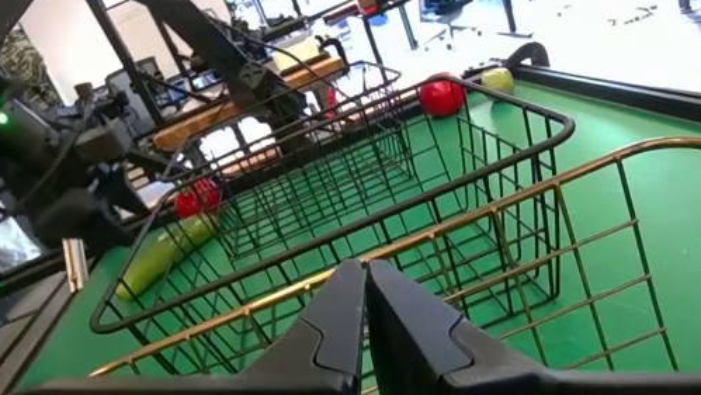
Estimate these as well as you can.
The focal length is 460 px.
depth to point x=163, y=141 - 92.2 inches.
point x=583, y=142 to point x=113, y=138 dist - 20.1 inches.
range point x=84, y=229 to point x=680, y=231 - 21.8 inches.
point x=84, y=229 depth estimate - 19.6 inches.
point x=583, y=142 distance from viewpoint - 19.2 inches.
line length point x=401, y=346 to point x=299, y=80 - 26.8 inches.
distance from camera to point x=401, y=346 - 2.9 inches.
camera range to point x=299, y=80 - 28.3 inches.
